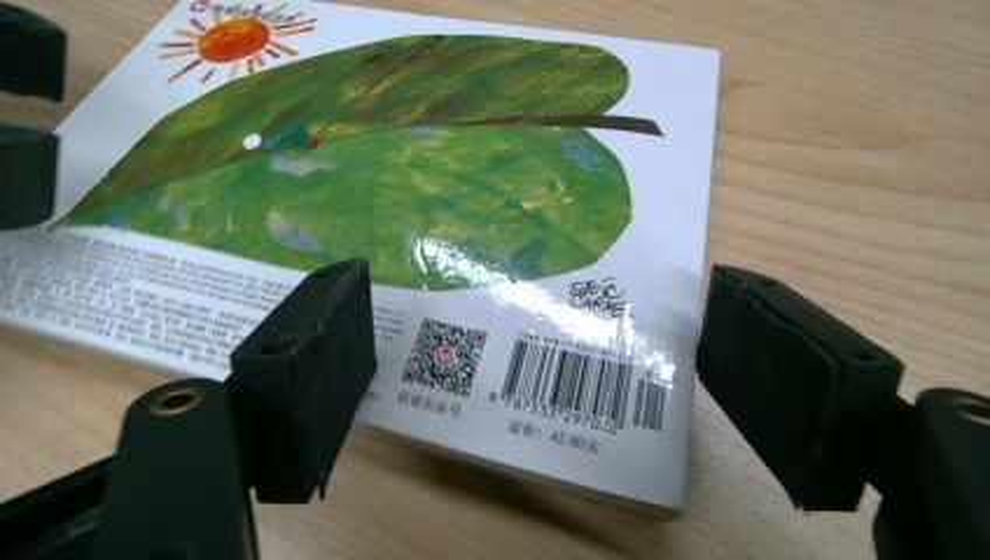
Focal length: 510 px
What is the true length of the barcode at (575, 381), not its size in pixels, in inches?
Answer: 0.8 in
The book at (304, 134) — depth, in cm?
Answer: 13.5 cm
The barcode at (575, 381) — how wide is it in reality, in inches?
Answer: 0.4 in
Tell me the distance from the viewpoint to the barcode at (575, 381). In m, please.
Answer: 0.091 m
